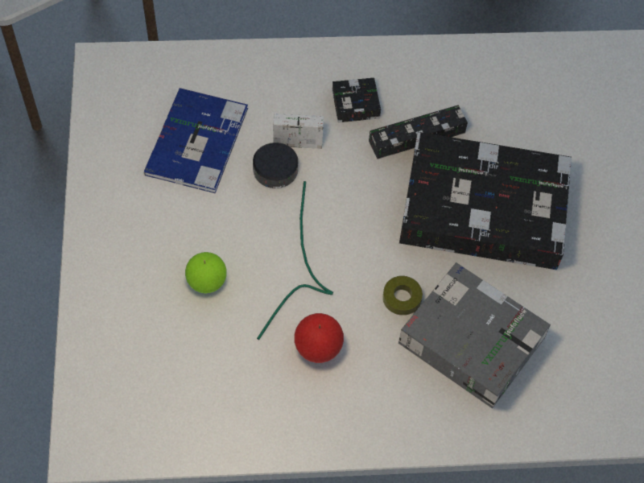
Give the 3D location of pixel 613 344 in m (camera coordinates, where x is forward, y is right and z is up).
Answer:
(2.023, 0.507, -0.179)

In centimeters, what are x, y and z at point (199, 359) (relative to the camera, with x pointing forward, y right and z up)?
(198.4, -21.0, -20.1)

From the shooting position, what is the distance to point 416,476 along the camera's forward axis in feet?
8.91

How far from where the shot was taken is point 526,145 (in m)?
2.23

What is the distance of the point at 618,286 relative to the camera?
208.1 cm

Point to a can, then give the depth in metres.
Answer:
[275,165], 2.146 metres

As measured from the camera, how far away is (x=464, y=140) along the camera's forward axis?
7.088ft

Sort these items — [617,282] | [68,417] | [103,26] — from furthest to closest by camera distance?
[103,26]
[617,282]
[68,417]

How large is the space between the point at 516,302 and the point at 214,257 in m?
0.53

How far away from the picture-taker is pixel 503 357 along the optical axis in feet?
6.36

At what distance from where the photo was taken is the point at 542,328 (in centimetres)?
197.0

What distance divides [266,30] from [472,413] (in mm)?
1736

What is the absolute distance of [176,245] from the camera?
209.5 centimetres

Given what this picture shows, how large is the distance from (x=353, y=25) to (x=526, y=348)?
5.501 ft

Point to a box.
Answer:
[410,128]

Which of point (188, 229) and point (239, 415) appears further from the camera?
point (188, 229)

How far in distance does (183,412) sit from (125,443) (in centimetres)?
10.7

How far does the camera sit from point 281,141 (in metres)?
2.19

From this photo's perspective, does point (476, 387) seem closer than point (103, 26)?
Yes
